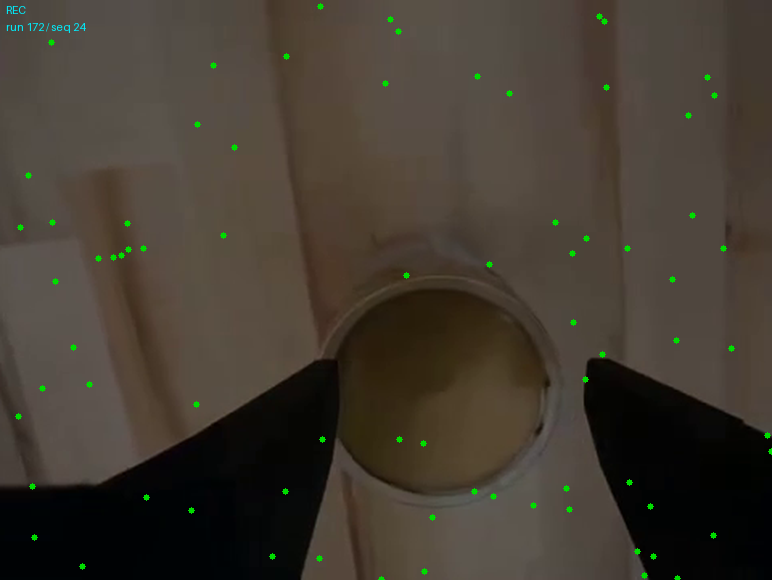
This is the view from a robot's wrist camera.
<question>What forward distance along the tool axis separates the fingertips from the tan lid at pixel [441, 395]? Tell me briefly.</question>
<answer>Estimated 1.3 cm.</answer>
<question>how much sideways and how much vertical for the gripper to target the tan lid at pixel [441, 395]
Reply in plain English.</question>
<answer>0.5 cm to the left and 1.0 cm down, then it's aligned.</answer>
